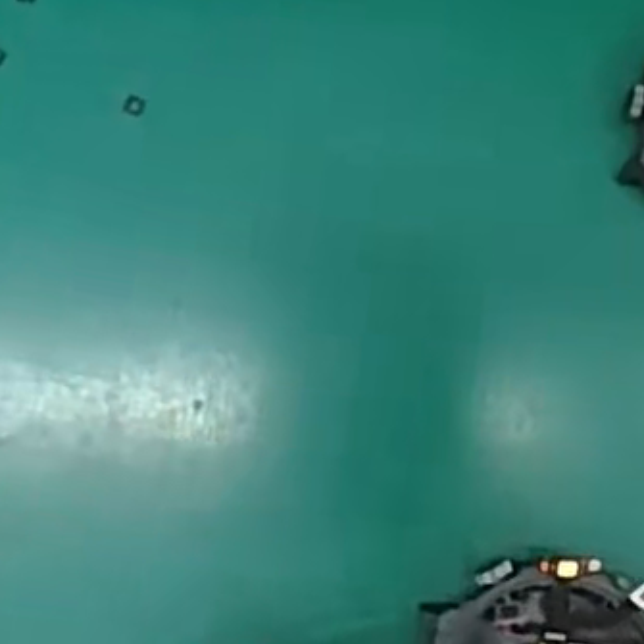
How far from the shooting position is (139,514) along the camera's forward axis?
0.248 meters

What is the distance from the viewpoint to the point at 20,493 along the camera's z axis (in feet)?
0.814

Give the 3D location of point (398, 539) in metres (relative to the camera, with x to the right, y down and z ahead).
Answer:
(0.017, 0.048, 0.259)

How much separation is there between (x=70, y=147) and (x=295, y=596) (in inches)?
4.31

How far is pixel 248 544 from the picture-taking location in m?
0.249

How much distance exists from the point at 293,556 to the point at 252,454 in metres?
0.023

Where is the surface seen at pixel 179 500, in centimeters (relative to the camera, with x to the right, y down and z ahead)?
(-3.0, 3.8, 24.8)

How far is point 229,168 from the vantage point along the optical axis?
256 mm

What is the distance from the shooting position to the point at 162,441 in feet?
0.817

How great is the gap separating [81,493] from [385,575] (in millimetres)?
68

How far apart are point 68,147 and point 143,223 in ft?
0.080

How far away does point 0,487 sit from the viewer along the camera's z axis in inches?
9.76

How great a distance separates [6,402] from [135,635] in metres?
0.056

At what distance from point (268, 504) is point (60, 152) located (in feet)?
0.295

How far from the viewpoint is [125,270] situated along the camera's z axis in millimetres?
252

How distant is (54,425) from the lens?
24.9cm

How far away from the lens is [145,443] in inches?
9.80

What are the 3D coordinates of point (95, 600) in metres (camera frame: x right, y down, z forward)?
(-0.047, 0.058, 0.245)
